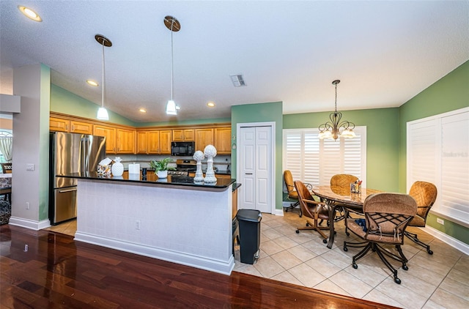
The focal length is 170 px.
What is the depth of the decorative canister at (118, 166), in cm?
261.9
